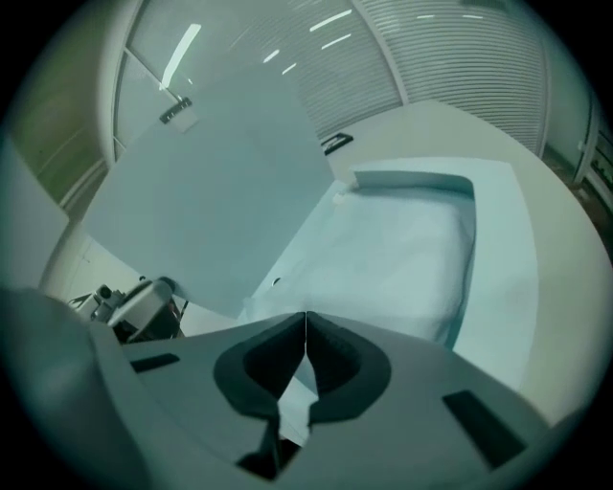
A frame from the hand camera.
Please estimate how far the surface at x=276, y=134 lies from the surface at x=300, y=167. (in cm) 6.5
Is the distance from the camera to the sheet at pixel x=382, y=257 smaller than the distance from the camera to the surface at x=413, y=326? No.
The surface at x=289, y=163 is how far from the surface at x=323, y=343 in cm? 23.6
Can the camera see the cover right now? Yes.
